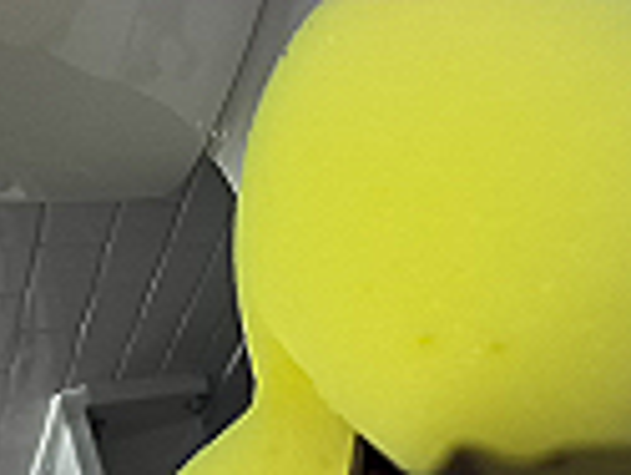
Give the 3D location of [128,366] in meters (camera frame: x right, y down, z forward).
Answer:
(-0.347, 0.240, 0.824)

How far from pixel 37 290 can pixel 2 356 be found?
0.143 meters

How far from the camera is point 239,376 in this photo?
998 mm

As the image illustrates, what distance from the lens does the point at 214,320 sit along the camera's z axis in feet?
2.772

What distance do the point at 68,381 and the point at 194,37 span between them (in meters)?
0.716

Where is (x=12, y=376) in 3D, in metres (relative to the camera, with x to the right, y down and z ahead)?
(-0.479, 0.220, 0.702)

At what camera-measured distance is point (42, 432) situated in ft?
2.737

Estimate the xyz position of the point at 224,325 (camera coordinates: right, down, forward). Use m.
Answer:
(-0.180, 0.176, 0.877)

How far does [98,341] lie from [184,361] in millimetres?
200

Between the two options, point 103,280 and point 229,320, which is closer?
point 103,280

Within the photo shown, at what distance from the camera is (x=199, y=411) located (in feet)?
3.272

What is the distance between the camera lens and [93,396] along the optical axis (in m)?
0.812

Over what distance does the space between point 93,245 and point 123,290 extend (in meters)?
0.110

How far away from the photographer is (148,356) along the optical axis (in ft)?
2.719

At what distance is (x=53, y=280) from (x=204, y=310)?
0.262 m

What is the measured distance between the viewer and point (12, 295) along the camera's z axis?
1.976 feet

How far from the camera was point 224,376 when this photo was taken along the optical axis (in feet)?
3.242

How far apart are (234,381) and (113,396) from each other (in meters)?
0.259

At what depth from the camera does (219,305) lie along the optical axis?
32.31 inches
